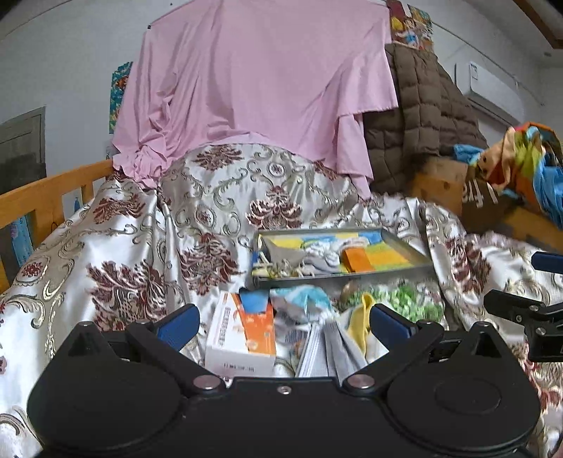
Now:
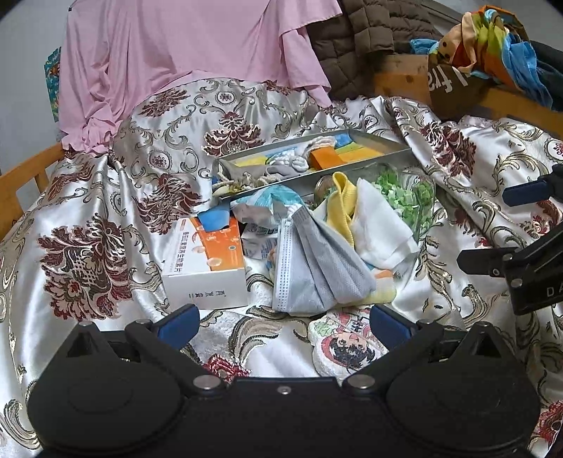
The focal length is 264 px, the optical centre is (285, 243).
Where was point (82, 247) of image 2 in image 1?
[129, 290]
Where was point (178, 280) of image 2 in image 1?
[219, 352]
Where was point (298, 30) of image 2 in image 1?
[355, 116]
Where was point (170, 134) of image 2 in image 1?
[219, 193]
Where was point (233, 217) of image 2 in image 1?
[270, 304]
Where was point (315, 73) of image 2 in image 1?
[362, 163]
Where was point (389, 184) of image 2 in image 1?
[406, 296]
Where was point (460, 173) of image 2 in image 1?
[471, 289]
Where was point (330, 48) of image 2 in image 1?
[381, 139]
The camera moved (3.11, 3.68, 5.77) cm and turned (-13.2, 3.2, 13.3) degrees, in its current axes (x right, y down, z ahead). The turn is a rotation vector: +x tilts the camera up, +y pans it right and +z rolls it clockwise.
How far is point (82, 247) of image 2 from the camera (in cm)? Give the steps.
In image 1: (129, 290)
Lens distortion: too large to triangulate
Depth ≈ 25.2 cm
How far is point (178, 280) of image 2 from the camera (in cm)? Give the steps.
In image 1: (219, 352)
Lens distortion: too large to triangulate
Depth ≈ 21.7 cm
